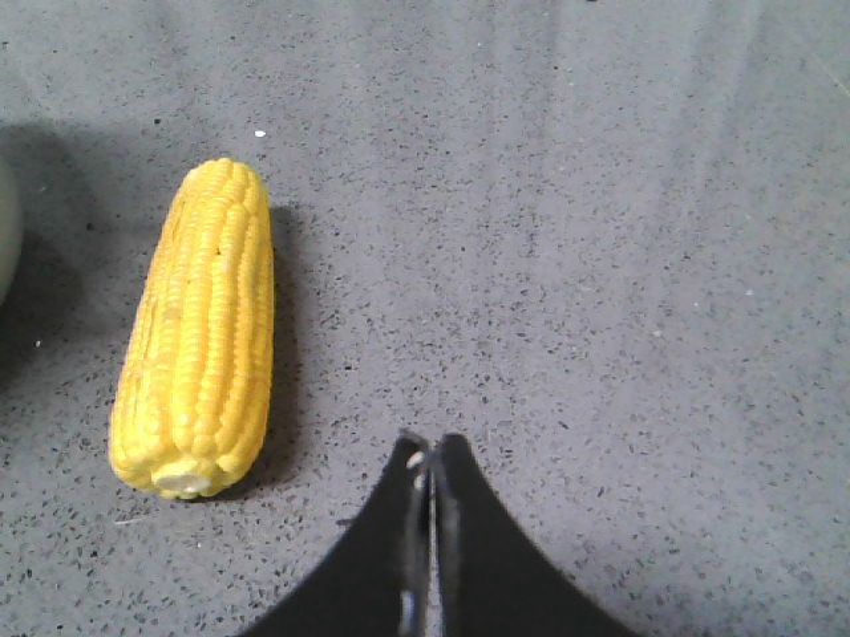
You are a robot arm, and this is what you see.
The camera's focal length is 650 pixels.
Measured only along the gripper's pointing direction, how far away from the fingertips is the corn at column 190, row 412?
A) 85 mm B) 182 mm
A) 85 mm
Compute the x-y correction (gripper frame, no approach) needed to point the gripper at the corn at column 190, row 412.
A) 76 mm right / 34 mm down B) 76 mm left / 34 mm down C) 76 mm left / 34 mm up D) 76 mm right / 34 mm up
B) 76 mm left / 34 mm down
